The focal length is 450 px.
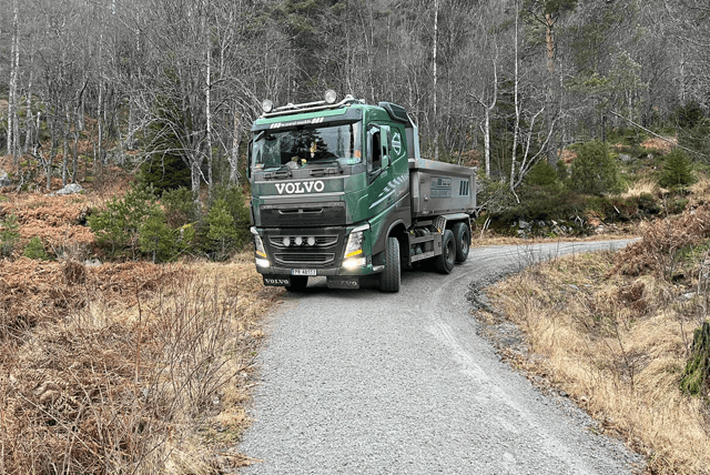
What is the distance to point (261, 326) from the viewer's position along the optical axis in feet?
21.0

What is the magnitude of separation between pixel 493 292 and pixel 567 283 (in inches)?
87.3

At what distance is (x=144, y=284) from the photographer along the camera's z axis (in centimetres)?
775

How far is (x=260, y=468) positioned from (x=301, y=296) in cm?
521

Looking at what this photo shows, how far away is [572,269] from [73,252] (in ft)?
38.2

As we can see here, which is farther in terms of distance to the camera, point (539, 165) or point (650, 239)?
point (539, 165)

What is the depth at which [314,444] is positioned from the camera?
11.1ft

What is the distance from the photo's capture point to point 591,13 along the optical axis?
2167cm

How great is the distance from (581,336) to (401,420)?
398 centimetres

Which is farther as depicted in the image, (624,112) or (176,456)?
(624,112)

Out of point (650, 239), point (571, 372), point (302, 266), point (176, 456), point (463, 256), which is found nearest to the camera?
point (176, 456)

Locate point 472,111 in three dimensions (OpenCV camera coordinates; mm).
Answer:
(6552, -7049, 25062)

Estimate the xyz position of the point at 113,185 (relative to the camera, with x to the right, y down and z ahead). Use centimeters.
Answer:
(-1225, -262, 2273)

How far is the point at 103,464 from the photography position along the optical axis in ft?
9.02

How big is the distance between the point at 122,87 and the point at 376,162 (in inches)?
499

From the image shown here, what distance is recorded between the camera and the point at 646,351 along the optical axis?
5586mm

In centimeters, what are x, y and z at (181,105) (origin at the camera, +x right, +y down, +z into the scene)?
(-655, -496, 1689)

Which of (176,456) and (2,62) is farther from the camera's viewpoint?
(2,62)

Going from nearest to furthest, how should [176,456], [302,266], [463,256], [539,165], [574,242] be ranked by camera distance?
[176,456] < [302,266] < [463,256] < [574,242] < [539,165]

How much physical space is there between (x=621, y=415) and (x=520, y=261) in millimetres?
8063

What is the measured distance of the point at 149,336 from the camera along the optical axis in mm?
4691

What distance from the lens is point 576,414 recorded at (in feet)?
13.1

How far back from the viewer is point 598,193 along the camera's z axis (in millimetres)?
19031
